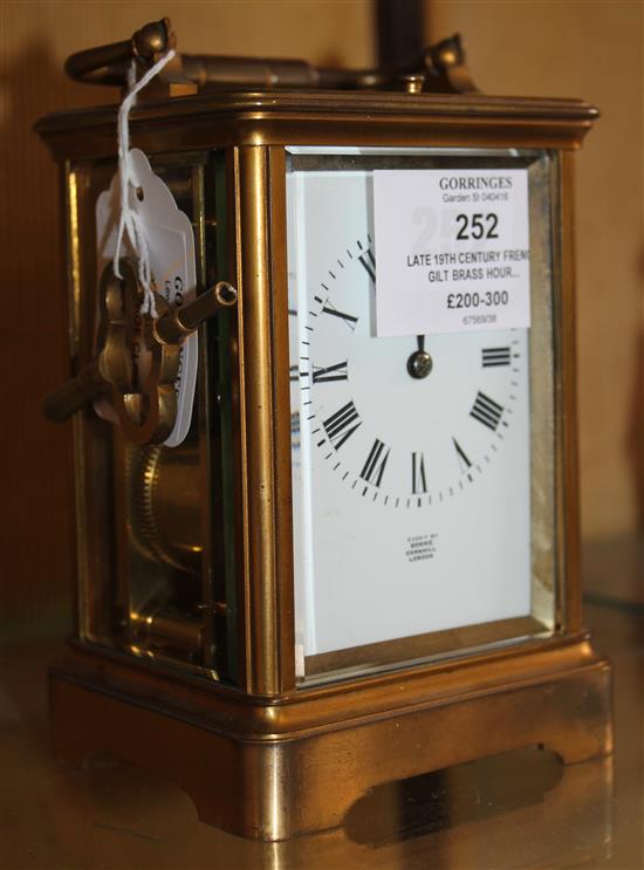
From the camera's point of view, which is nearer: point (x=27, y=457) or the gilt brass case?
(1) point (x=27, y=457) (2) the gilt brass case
2
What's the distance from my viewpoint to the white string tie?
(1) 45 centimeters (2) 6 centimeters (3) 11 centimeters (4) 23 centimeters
1
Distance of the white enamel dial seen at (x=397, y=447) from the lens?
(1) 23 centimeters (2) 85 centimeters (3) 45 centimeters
3
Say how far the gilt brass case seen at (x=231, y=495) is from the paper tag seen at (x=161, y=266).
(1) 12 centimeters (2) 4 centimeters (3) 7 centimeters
2
